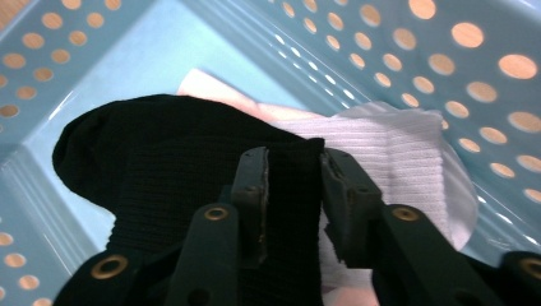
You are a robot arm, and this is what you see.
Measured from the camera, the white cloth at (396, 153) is 11.2 centimeters away.
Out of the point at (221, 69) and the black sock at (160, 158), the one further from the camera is the point at (221, 69).
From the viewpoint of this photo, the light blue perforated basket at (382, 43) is 10.7 centimeters away.
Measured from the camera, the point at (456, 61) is 8.6 centimeters away.
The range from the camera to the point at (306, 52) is 15.5 centimeters.
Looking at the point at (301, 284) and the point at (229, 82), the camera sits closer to the point at (301, 284).
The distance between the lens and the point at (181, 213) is 10.0 centimeters.
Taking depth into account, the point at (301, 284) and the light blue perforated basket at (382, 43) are 9.2 centimeters apart.
